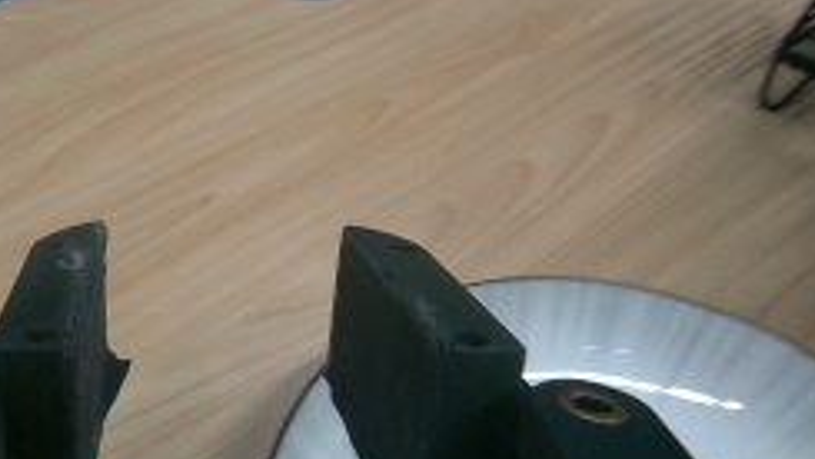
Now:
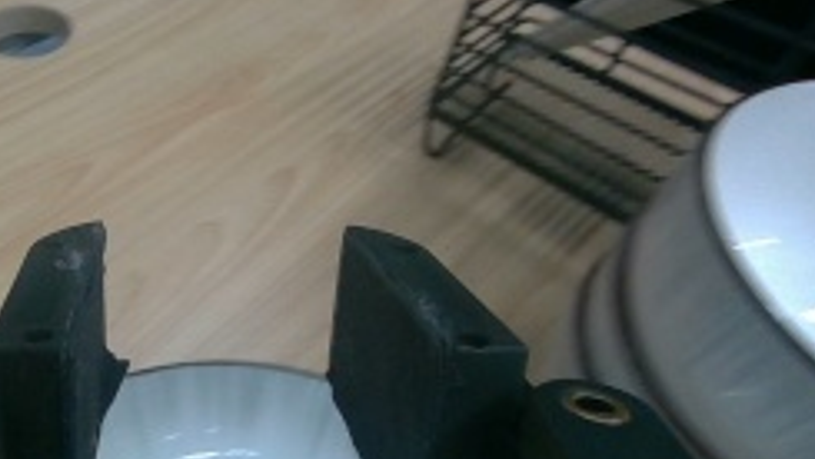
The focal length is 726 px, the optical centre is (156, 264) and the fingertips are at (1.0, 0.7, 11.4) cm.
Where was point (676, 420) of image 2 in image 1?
out of view
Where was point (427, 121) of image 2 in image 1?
[766, 72]
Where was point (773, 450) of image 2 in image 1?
out of view
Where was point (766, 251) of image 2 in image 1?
out of view
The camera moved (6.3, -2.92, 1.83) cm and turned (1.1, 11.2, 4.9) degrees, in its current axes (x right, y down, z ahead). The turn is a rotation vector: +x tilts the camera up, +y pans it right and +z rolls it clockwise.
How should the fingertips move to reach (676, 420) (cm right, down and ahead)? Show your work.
Same point in image 1: out of view, so can't triangulate
Depth by eye ≈ 16.1 cm
Right of the camera ≈ 11.7 cm
Down from the camera ≈ 3.5 cm
Offset = (right, down, depth) - fingertips = (11.7, 3.5, 16.1) - (1.0, 0.7, 11.4) = (10.7, 2.8, 4.7) cm
Is that point where the fingertips would close? no
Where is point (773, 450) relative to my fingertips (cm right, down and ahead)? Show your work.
Same point in image 1: out of view, so can't triangulate
Depth by eye ≈ 14.3 cm
Right of the camera ≈ 12.3 cm
Down from the camera ≈ 3.7 cm
Offset = (right, down, depth) - fingertips = (12.3, 3.7, 14.3) - (1.0, 0.7, 11.4) = (11.3, 3.0, 2.9) cm
Is that point where the fingertips would close? no
